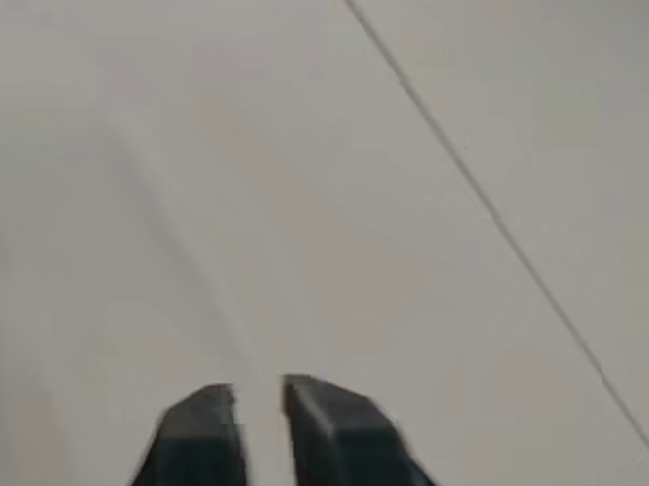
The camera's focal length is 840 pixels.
what's the real distance point (x=35, y=345) to point (x=234, y=272) Answer: Straight line: 7.1 centimetres.
Distance between point (x=602, y=309) and point (x=225, y=454) please Answer: Roughly 27.3 centimetres.
Is point (x=225, y=454) further back in the scene than point (x=234, y=272)? True or false? Answer: false
how far is point (x=382, y=20) from point (x=176, y=193) in real life Answer: About 15.2 centimetres, straight-line.
How far does point (x=35, y=345) lie from the point of view of this shot? Answer: About 22.6 centimetres from the camera.
Depth order question: does point (x=382, y=20) come after point (x=153, y=243) going away from the camera? True or false? Answer: true
what depth is point (x=176, y=193) at Answer: Looks like 28.0 centimetres.
How far is point (x=602, y=309) from me, looking through this camera? Answer: That's 32.2 centimetres.
